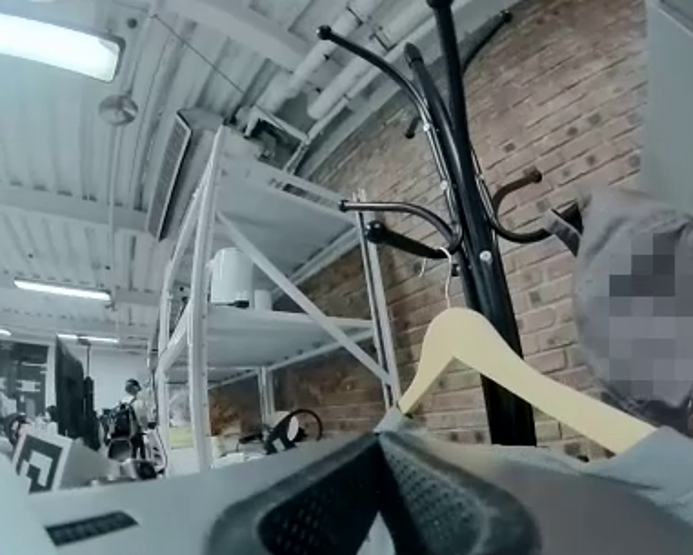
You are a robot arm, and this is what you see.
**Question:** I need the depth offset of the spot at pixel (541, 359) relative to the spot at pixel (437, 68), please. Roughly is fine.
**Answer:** About -19 inches

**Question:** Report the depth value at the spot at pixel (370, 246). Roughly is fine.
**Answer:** About 41 inches

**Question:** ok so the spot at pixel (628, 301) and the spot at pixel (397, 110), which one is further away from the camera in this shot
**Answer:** The spot at pixel (397, 110)

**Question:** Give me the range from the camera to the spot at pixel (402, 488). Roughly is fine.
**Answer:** About 3 inches

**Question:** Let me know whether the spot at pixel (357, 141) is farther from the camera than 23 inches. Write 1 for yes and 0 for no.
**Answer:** 1

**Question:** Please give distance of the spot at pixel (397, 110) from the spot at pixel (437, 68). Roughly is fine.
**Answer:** About 11 inches

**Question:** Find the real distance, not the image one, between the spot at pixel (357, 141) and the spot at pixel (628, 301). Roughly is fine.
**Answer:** About 59 inches

